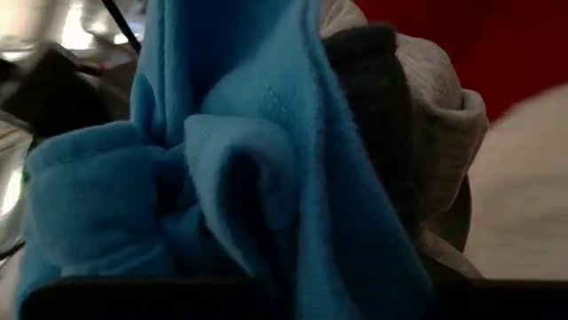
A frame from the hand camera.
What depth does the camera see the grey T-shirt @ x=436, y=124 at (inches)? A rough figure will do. It's roughly 4 inches from the lens.
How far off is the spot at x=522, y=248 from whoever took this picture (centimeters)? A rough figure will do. 30 centimeters, roughly.
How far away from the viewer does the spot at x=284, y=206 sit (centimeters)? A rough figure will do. It's about 6 centimeters away.
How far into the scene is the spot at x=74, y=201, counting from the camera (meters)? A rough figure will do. I'd estimate 0.08 meters.
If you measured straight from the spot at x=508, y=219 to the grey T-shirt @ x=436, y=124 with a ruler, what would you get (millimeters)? 311 millimeters
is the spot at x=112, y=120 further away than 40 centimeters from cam No.
